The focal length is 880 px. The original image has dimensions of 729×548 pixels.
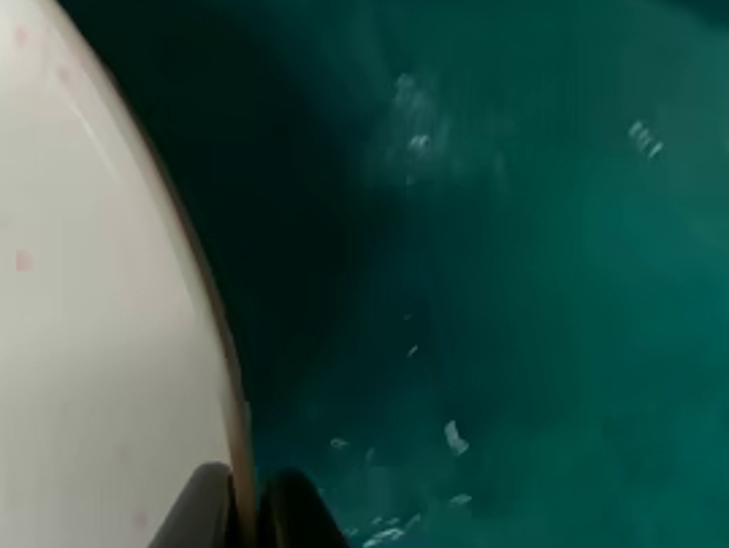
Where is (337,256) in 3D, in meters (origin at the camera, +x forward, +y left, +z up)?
(0.153, 0.005, 0.003)

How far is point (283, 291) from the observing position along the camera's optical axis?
0.156 metres

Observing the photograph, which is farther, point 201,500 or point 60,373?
point 60,373

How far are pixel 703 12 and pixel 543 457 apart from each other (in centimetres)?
7.5

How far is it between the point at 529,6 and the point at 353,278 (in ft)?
0.173

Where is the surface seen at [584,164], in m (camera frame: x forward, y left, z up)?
(0.143, -0.034, 0.018)

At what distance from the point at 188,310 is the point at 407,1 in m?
0.067

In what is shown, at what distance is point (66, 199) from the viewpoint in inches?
4.02

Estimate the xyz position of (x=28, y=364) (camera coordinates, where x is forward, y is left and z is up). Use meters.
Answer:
(0.109, 0.043, -0.012)

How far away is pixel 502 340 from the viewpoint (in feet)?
0.497

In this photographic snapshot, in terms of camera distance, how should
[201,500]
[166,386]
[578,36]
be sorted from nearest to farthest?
[201,500], [166,386], [578,36]

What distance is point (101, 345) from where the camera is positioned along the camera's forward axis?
0.107 metres

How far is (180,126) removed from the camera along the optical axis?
152 millimetres

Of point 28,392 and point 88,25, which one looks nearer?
point 28,392

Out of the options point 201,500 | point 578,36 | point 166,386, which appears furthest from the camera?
point 578,36

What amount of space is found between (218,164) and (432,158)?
0.122 feet

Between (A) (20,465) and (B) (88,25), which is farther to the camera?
(B) (88,25)

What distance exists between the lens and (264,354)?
0.159m

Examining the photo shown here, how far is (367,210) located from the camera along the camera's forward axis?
0.492ft

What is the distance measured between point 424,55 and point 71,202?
66 millimetres

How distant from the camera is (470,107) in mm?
144

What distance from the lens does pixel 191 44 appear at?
0.148 m
